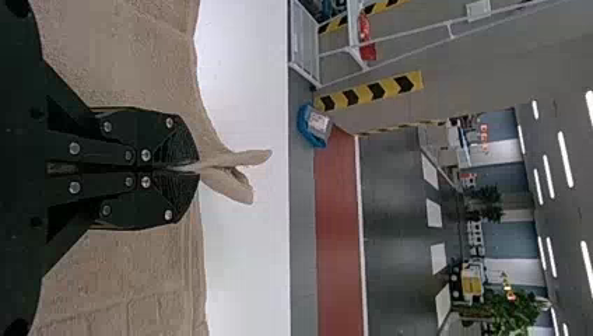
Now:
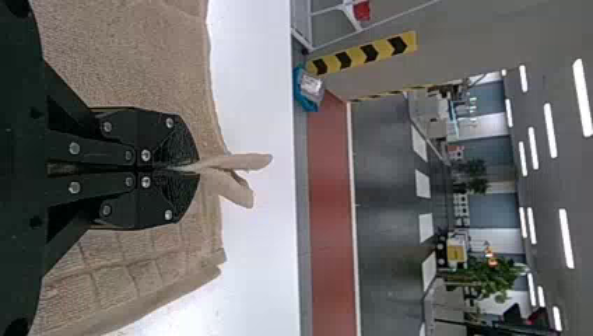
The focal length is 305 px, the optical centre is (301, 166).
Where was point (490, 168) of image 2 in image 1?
[504, 196]
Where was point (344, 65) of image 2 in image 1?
[351, 101]
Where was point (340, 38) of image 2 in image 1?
[347, 76]
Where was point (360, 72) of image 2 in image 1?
[367, 108]
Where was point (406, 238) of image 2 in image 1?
[417, 270]
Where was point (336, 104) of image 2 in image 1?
[344, 138]
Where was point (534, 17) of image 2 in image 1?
[541, 58]
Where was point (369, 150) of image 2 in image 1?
[378, 182]
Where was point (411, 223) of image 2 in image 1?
[423, 254]
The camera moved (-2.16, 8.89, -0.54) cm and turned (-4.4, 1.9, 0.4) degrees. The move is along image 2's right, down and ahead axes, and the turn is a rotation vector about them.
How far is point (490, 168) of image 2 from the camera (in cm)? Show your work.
Match in image 1: (504, 196)
Lens distortion: small
With the camera's turn undone = (504, 196) rotated by (4.4, -1.9, -0.4) degrees = (489, 171)
Shift in y = 171 - 168 = 3 px, too small to triangulate
Depth by eye: about 1291.4 cm
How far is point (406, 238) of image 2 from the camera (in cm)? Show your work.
Match in image 1: (417, 270)
Lens distortion: small
With the camera's turn undone = (417, 270) rotated by (4.4, -1.9, -0.4) degrees = (404, 243)
Shift in y = 243 - 238 = 5 px, too small to triangulate
Depth by eye: about 496.8 cm
